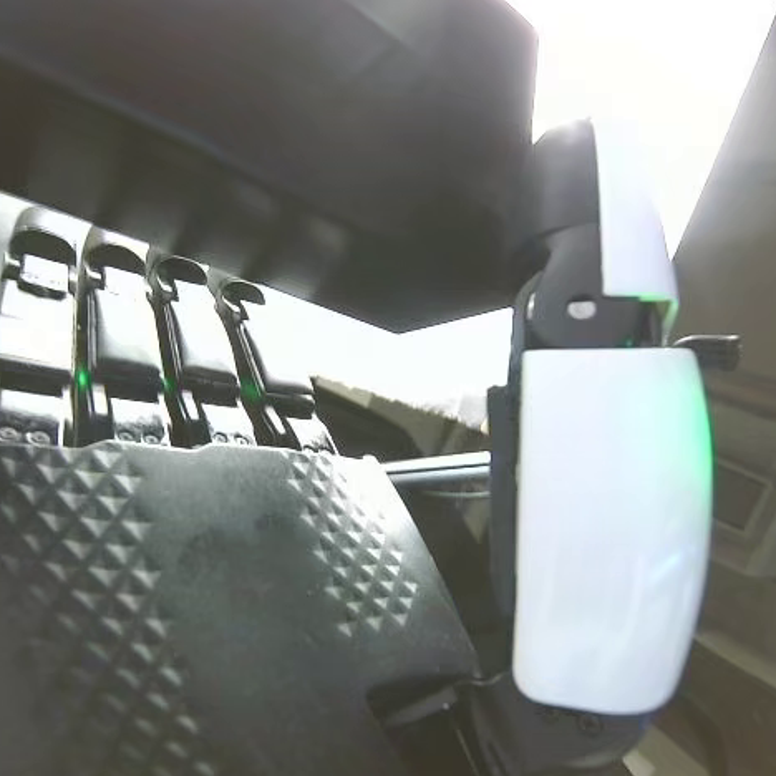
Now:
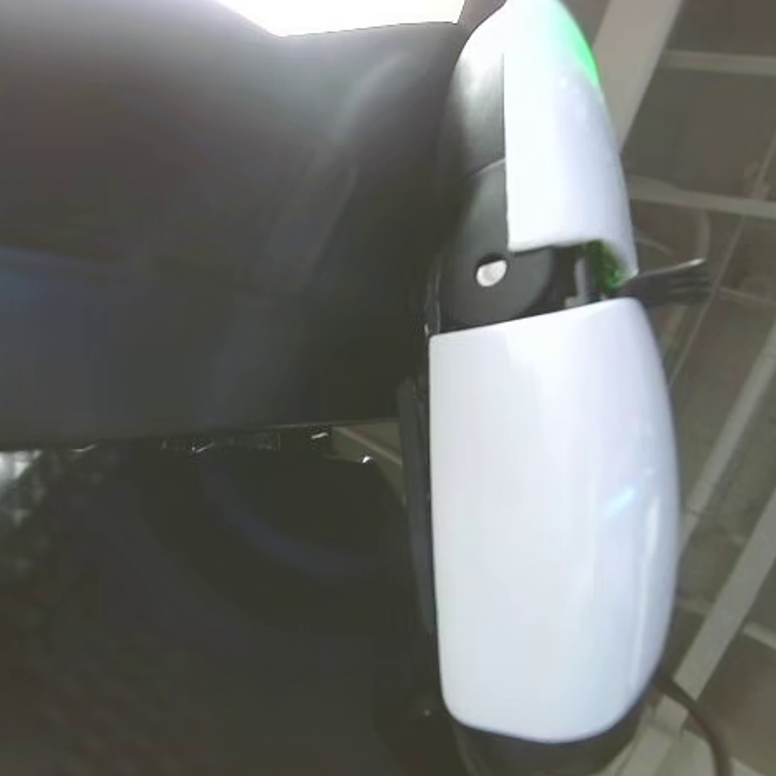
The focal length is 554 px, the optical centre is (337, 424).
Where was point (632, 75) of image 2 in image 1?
out of view
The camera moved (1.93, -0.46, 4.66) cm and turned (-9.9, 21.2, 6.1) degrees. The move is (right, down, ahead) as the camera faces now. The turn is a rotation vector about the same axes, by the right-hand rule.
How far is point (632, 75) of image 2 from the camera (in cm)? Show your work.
Match in image 1: out of view, so can't triangulate
Estimated depth ≈ 169.8 cm
